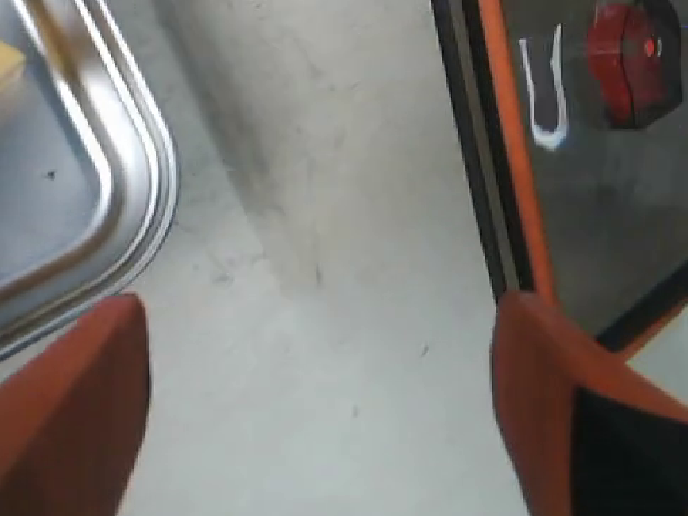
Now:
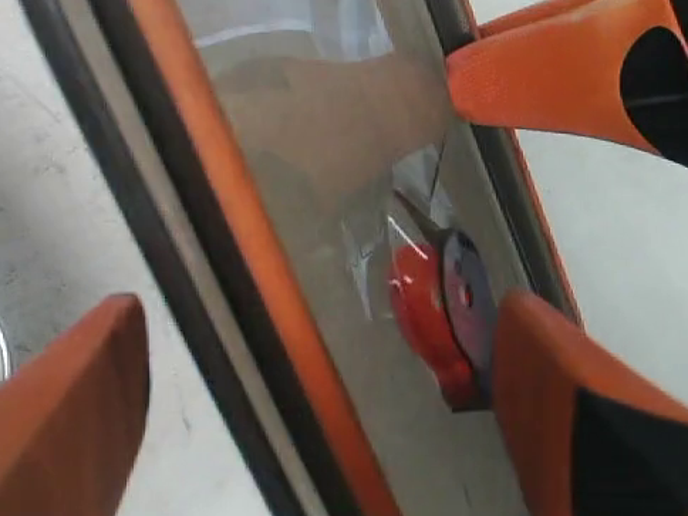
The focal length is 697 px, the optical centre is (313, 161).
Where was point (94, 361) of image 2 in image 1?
on the gripper
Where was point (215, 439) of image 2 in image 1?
[345, 297]
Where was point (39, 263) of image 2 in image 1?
[196, 87]
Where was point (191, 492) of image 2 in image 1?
[315, 342]
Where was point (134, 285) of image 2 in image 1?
[286, 127]
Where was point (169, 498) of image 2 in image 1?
[295, 343]
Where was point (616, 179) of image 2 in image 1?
out of view
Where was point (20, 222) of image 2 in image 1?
[182, 40]
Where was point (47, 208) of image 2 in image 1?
[209, 30]
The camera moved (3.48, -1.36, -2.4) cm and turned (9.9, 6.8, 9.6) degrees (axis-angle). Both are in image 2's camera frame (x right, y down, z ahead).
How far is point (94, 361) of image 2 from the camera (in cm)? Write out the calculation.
Same point in image 1: it moves with the camera, so can't triangulate
Depth ≈ 9.3 cm
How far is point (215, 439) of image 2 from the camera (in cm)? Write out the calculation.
Same point in image 1: (345, 297)
Lens distortion: small
Corrected for the turn = (345, 297) rotated by (-9.9, -6.8, -9.6) degrees = (296, 427)
Shift in x = 296 - 215 = 81 px
Pixels from centre = 296 - 313 = -17 px
Depth = (focal length * move right - pixels from centre * move ahead) / shift = (697 * 3.48 - (-17) * (-2.4)) / 81 = (2425.56 - 40.8) / 81 = 2384.76 / 81 = 29.4 cm
